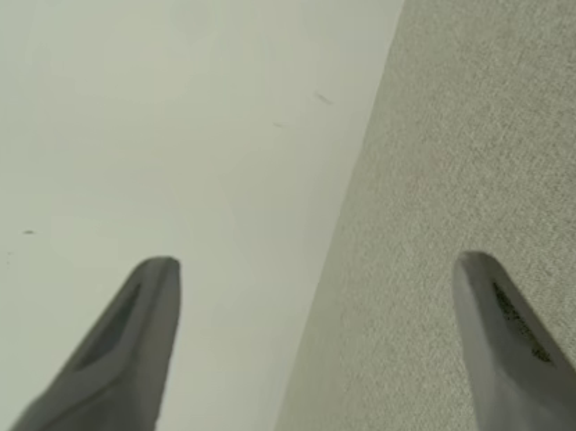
Prompt: the point at (404,241) or the point at (45,54) nearer to camera
Response: the point at (404,241)

Prompt: Using depth, how far is the point at (75,387) from the point at (45,54)? (in inches)
Response: 22.2 in

Prompt: At what distance from the camera does the point at (526,169) appear? (in inches)
Response: 8.9 in

Prompt: What's the length of the vector from the point at (104,67) to the point at (526,169)? (in inches)
Response: 18.1 in

Prompt: What is the distance between the camera and the point at (421,36)? (in inches)
Response: 14.0 in

